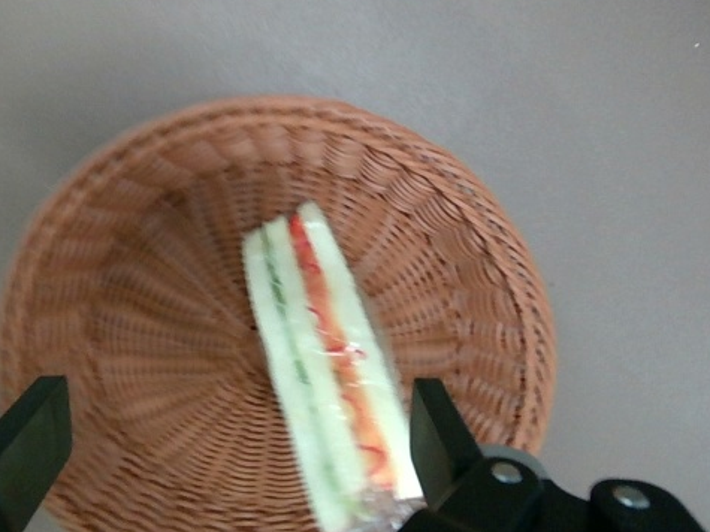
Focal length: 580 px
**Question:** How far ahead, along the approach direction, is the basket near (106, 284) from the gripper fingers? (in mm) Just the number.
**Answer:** 171

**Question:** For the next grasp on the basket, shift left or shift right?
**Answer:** left

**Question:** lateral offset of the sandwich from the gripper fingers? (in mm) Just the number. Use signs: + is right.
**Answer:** +29

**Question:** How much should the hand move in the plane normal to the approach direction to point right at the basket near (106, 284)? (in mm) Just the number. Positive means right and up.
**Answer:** (-92, -25)

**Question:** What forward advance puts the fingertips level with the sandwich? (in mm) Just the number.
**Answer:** 89

